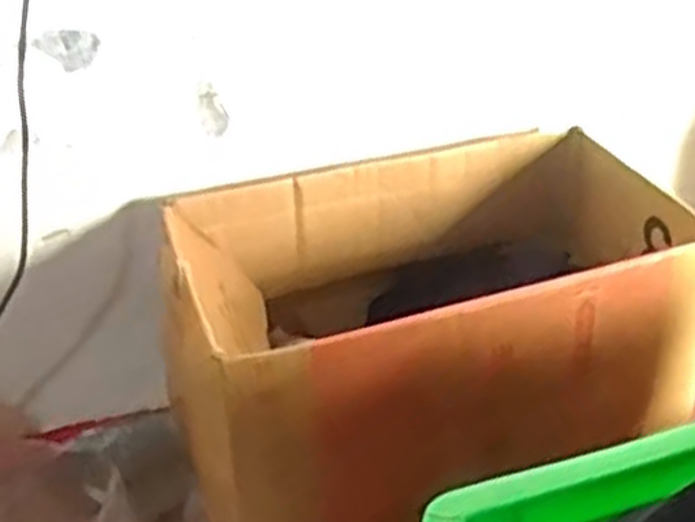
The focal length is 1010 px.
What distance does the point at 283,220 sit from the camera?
1100 millimetres

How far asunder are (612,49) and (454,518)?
0.885 metres

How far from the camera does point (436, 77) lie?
1.273m

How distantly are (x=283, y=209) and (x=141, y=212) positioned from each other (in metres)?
0.153

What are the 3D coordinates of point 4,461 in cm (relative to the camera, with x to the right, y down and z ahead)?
(-38.3, 22.3, 114.1)

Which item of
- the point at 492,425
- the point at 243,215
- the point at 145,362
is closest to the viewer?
the point at 492,425

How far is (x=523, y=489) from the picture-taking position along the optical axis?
0.625 meters

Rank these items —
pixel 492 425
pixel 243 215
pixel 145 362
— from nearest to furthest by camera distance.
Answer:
1. pixel 492 425
2. pixel 243 215
3. pixel 145 362

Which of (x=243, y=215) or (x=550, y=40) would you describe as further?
(x=550, y=40)

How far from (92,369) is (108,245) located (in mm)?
169

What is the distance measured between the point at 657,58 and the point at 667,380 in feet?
1.553

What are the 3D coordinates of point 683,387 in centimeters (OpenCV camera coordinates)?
(35.0, 13.1, 105.9)

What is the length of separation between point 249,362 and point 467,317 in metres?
0.201

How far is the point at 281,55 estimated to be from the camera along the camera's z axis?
3.686 feet

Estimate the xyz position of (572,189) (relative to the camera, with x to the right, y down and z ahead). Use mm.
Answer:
(272, -87, 1224)

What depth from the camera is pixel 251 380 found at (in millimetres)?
851

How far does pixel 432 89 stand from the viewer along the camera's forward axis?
129.0 centimetres

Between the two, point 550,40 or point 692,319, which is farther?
point 550,40

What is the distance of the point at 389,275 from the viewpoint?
1218 mm

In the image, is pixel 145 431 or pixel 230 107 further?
pixel 145 431

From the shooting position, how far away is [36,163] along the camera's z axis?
1016 millimetres

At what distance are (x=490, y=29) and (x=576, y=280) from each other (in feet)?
1.425

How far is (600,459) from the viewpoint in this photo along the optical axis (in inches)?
25.24
